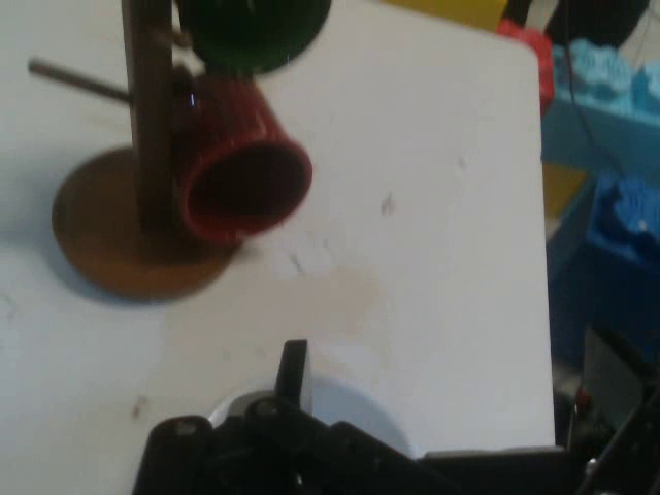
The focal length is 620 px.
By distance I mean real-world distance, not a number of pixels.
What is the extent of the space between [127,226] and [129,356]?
0.108 metres

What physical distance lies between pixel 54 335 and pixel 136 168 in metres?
0.132

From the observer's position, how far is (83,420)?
416 mm

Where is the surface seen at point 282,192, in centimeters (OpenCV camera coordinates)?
(-3.8, -4.2, 48.0)

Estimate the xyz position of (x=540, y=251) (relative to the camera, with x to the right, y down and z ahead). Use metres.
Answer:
(0.197, 0.004, 0.588)

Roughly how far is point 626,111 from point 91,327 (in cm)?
107.0

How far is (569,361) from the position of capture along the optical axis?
3.860 feet

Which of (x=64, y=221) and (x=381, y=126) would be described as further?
(x=381, y=126)

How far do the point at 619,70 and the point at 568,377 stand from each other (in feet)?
1.925

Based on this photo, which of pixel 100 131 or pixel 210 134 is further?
pixel 100 131

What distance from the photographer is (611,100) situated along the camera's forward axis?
1178 mm

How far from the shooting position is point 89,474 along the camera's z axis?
1.304ft

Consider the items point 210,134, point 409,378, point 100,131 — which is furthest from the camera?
point 100,131

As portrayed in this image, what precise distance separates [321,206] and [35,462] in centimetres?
30.0

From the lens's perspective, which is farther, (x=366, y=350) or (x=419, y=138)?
(x=419, y=138)

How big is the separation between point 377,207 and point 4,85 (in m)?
0.358

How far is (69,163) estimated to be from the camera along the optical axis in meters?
0.536

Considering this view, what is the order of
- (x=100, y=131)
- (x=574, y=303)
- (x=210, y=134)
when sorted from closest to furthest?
(x=210, y=134) → (x=100, y=131) → (x=574, y=303)

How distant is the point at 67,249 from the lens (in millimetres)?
471

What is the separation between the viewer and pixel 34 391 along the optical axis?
1.379 ft

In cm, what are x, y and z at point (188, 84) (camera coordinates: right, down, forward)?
(-9.1, -10.4, 40.0)

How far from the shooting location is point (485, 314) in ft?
1.753

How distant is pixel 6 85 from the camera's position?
572mm
